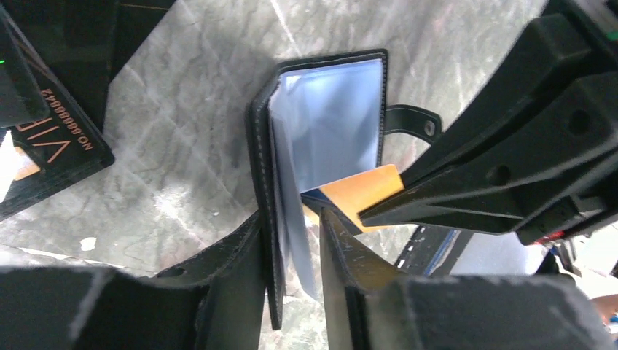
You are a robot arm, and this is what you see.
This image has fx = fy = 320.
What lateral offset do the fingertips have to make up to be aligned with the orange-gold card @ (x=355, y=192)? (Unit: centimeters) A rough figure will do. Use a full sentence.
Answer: Relative to the jaws, the side-to-side position of the orange-gold card @ (x=355, y=192) is 3 cm to the right.
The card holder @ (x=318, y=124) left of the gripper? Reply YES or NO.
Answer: NO
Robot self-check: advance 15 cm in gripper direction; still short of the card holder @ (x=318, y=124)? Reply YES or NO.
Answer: NO
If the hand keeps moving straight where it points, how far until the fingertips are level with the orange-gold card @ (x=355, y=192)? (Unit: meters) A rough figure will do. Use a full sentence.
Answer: The approach depth from the fingertips to the orange-gold card @ (x=355, y=192) is about 0.01 m.
